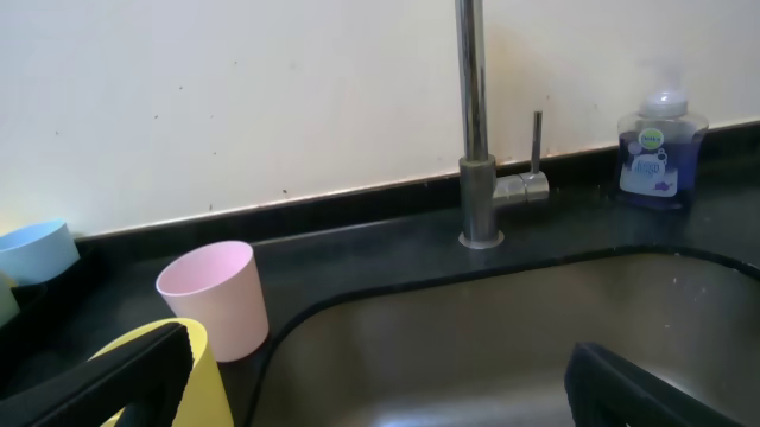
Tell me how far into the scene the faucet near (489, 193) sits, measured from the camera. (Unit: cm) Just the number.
40.9
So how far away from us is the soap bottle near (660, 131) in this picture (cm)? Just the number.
43.6
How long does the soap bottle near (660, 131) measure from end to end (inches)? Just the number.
5.3
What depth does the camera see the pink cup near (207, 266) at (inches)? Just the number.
13.5
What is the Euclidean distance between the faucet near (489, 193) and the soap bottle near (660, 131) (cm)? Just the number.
21.6
